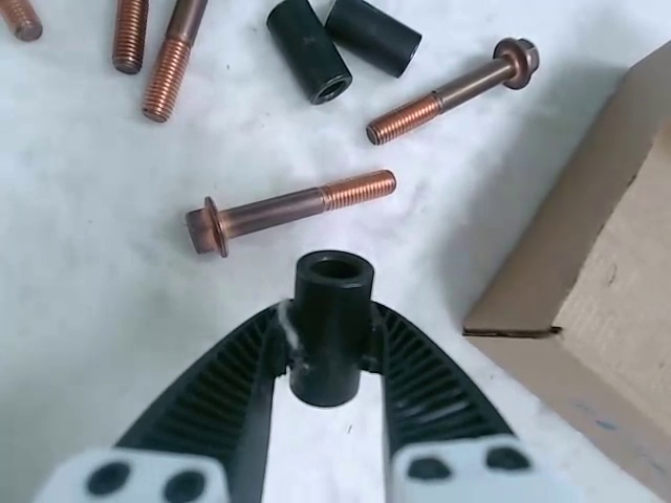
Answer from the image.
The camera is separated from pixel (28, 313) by 15 centimeters.
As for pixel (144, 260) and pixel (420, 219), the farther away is pixel (420, 219).
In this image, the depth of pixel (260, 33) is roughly 18 centimeters.
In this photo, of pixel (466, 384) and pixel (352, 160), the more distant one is pixel (352, 160).
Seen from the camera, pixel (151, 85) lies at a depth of 16 centimeters.
